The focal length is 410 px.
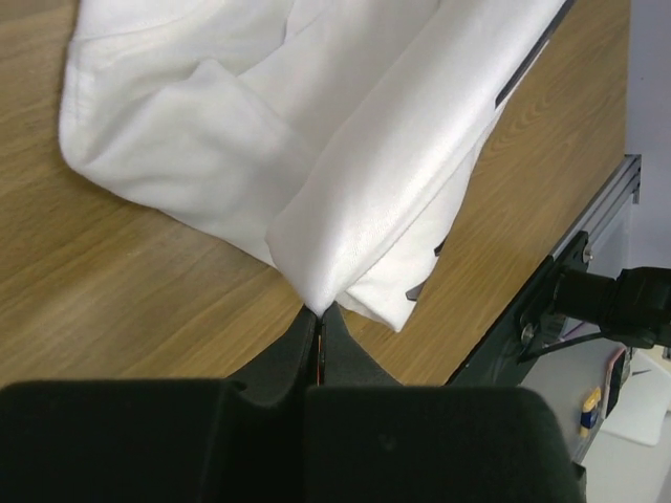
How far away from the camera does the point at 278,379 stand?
0.255ft

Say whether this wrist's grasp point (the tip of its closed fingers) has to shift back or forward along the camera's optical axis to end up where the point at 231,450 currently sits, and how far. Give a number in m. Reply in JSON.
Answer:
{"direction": "back", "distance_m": 0.108}

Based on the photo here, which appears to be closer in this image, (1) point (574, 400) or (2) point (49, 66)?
(2) point (49, 66)

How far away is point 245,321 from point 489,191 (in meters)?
0.268

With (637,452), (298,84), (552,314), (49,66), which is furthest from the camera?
(637,452)

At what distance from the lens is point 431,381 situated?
397mm

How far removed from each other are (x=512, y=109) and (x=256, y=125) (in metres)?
0.290

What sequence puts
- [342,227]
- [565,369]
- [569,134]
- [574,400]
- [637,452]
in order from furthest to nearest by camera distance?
1. [637,452]
2. [574,400]
3. [565,369]
4. [569,134]
5. [342,227]

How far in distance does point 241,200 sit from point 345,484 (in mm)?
192

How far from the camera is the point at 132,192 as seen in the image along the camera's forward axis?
176mm

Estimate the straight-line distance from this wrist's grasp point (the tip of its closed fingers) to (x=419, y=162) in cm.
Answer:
6.2

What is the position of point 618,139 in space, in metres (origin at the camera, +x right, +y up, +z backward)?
(0.416, 0.174, -0.604)

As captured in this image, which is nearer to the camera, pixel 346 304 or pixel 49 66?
pixel 49 66

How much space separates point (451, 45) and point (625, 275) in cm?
45.7

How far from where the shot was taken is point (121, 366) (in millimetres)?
200

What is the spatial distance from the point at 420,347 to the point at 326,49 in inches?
10.13

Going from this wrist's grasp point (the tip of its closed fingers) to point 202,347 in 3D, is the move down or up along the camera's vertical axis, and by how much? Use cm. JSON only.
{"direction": "down", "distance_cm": 3.2}

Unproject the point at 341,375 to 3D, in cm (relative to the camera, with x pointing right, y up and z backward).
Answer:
(0.1, -2.3, -8.0)

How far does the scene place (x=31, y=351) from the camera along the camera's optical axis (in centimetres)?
17.4

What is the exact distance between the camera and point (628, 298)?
0.460 meters

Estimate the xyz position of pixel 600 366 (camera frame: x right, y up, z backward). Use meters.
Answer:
(0.510, -0.214, -0.790)

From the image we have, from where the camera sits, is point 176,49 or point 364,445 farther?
point 176,49

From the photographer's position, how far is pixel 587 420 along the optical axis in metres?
0.774

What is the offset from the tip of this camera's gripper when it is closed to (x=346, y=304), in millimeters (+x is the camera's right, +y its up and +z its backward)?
(12, -14, -136)

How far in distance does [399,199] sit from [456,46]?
0.061m

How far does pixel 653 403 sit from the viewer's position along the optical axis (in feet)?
5.103

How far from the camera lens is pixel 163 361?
0.214 metres
